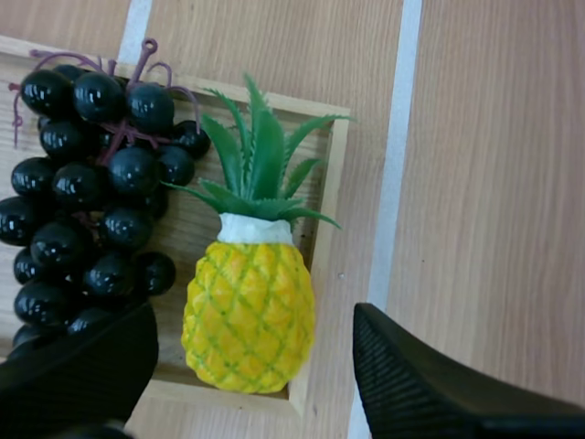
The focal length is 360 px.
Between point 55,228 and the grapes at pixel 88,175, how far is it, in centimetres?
2.4 cm
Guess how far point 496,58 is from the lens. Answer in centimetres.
22.4 cm
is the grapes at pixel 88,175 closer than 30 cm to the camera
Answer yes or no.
yes
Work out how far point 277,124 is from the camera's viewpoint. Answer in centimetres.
13.6 cm
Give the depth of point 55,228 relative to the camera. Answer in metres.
0.138 m
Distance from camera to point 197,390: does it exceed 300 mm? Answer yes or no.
no
